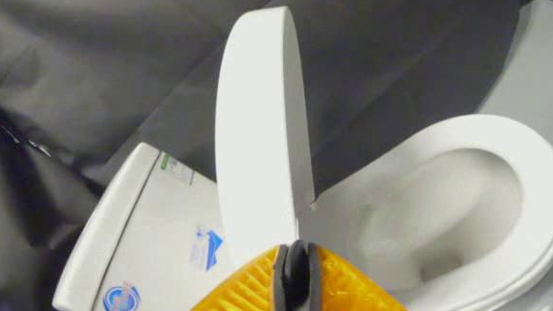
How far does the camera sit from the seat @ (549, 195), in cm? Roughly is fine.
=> Approx. 23 centimetres
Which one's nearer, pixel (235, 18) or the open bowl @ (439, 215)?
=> The open bowl @ (439, 215)
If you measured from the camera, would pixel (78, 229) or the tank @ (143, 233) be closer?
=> The tank @ (143, 233)
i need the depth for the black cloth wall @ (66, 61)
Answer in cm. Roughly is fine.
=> Approx. 54 centimetres
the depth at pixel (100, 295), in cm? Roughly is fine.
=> Approx. 27 centimetres
